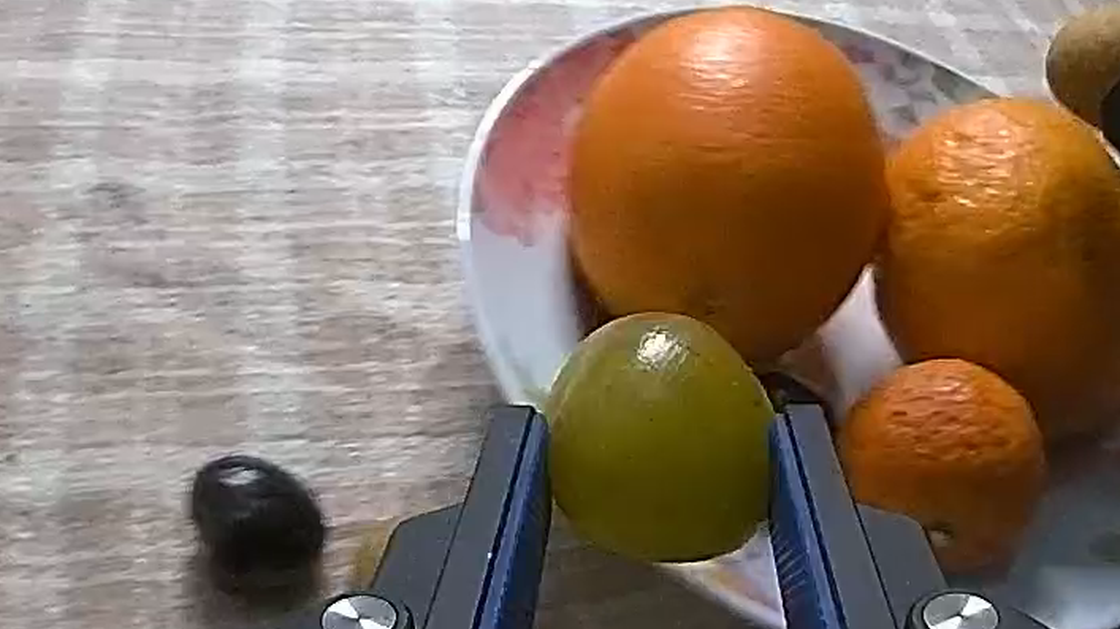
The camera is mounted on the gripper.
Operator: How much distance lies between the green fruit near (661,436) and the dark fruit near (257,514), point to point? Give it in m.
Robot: 0.077 m
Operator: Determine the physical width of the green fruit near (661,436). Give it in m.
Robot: 0.026 m
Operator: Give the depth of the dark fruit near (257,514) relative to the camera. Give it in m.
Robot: 0.143 m
